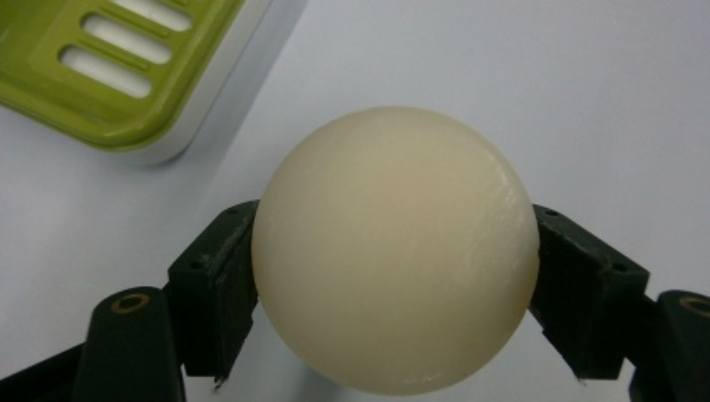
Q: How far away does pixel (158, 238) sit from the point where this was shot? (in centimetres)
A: ~15.3 centimetres.
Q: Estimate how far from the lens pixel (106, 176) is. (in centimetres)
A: ~15.5 centimetres.
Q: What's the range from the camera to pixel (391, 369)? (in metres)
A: ~0.073 metres.
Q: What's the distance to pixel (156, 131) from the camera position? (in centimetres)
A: ~12.9 centimetres.
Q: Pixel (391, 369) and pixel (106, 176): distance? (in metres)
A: ~0.147 metres.
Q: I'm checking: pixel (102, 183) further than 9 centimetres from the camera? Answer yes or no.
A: Yes.
